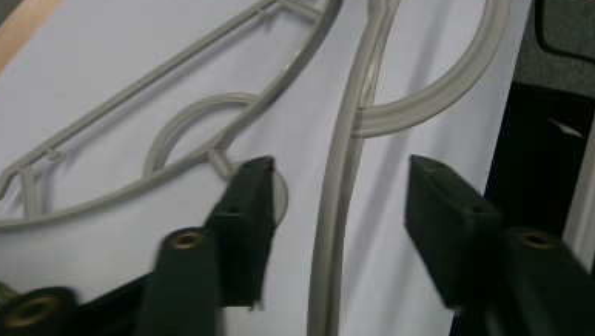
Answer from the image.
In the comparison between point (x=506, y=265) and point (x=309, y=45), the closer to the camera is point (x=506, y=265).
The distance of point (x=469, y=108) from the bar located at (x=330, y=233) is about 221 millimeters.
Taking depth into account, point (x=40, y=259) and point (x=409, y=299) are 291 millimeters apart.
Comparing the bar located at (x=330, y=233) and point (x=264, y=68), the more distant object is point (x=264, y=68).
In camera coordinates, point (x=99, y=324) has a depth of 65 millimeters.
Comparing point (x=409, y=299) and point (x=469, y=108), the more distant object is point (x=469, y=108).
